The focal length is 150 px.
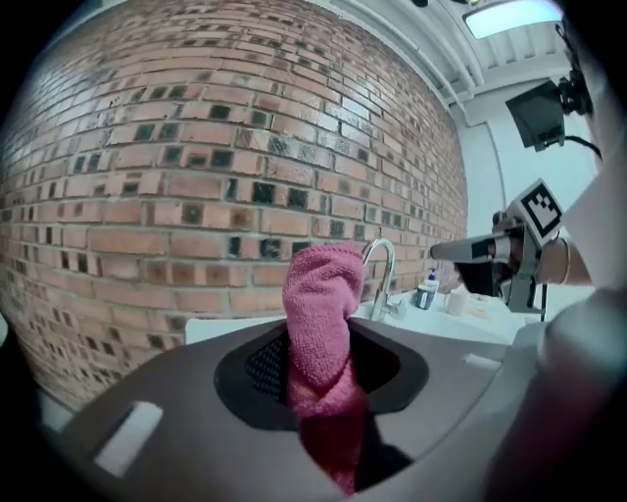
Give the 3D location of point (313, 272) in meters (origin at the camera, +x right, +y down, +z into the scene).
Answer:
(0.000, 0.013, 0.084)

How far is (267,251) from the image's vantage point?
321 millimetres

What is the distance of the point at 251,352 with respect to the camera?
52 mm

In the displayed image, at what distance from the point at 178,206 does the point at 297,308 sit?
0.33 m

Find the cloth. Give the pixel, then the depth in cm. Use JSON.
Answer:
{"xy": [321, 317], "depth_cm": 6.8}

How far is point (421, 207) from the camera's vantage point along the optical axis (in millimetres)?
573

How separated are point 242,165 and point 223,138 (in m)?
0.08

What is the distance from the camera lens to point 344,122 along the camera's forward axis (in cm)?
36.3

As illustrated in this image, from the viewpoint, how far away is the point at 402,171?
493 millimetres

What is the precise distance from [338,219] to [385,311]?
0.30 m

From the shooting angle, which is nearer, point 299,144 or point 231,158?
point 231,158

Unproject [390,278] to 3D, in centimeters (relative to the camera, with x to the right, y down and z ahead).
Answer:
(22.1, 8.9, 39.9)

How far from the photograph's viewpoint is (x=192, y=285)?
258 mm

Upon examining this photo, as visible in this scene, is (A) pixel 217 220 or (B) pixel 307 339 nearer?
(B) pixel 307 339

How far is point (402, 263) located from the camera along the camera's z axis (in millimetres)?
543

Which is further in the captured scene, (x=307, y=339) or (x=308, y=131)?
(x=308, y=131)

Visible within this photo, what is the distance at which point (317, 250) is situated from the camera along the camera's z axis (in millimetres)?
93

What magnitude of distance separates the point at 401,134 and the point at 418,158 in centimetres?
15.1
